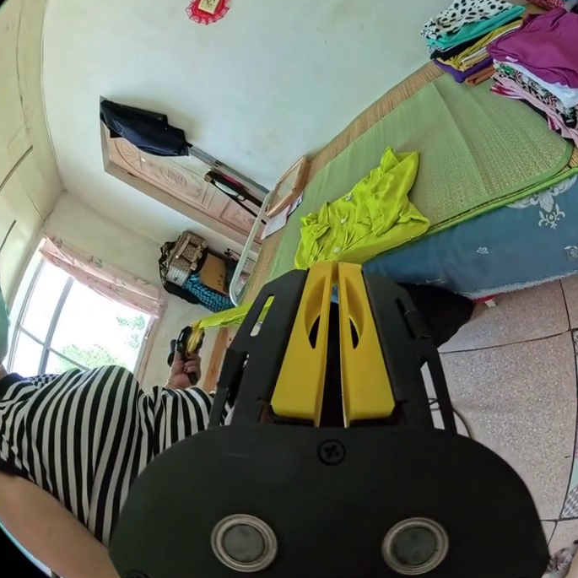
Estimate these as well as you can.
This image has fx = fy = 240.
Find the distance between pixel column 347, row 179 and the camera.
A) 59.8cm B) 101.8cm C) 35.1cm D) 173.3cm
B

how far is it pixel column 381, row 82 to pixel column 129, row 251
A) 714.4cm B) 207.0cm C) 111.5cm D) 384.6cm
D

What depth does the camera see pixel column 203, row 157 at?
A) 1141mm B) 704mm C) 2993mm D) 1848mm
D

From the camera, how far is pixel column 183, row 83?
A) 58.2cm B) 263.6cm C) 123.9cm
C

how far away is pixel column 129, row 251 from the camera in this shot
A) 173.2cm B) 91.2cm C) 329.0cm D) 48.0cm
C

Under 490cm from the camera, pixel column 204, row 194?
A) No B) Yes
B

